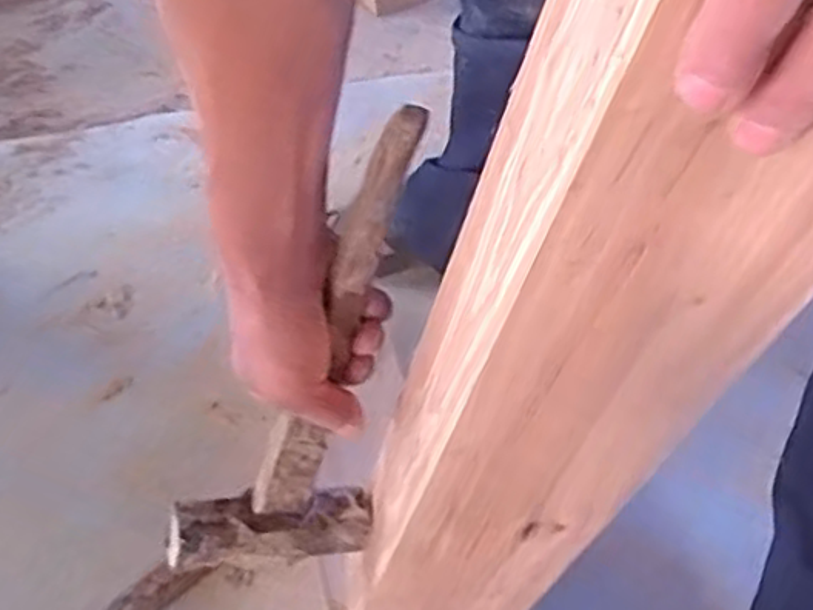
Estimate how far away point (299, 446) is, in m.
0.504
